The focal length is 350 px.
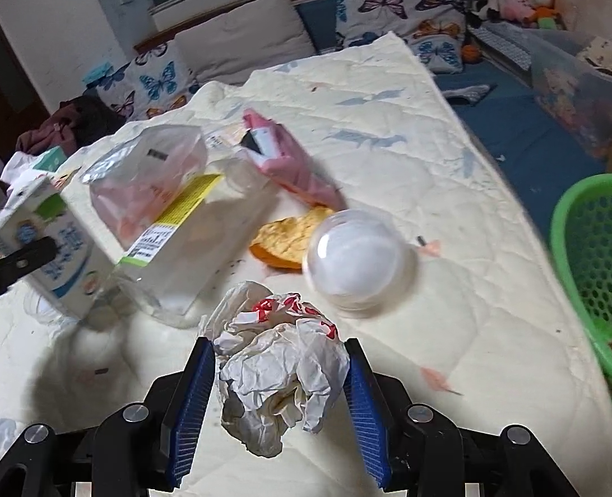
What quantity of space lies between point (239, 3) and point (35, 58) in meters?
1.382

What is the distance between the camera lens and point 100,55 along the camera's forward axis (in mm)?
1547

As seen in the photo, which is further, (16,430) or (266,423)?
(16,430)

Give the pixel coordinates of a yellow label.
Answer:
(174, 218)

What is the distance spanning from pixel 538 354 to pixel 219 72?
1.664 metres

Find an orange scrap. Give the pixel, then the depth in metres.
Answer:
[291,240], 0.247 metres

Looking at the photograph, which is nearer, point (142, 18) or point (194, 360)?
point (194, 360)

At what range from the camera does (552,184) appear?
636 mm

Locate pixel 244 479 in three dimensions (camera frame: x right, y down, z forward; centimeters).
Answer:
(-3.0, 12.0, 14.9)

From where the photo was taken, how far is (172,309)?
233 millimetres

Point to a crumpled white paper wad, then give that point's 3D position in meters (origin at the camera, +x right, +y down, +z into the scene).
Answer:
(280, 375), at (-0.007, 0.036, 0.095)

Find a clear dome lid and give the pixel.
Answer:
(358, 263)

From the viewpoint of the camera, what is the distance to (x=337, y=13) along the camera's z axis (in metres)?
1.314

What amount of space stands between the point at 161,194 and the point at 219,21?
1528 millimetres

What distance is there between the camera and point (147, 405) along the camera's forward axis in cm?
7.7

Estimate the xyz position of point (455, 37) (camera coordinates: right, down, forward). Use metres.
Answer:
(0.671, -0.917, 1.203)

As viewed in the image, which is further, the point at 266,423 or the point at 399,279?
the point at 399,279

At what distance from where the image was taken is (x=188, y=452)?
2.90 inches

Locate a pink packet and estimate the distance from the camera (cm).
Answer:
(291, 162), 24.0 cm

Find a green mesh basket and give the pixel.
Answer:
(577, 235)

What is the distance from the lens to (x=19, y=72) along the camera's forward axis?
1516mm

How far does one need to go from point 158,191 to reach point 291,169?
3.89 inches

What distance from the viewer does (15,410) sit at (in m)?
0.206
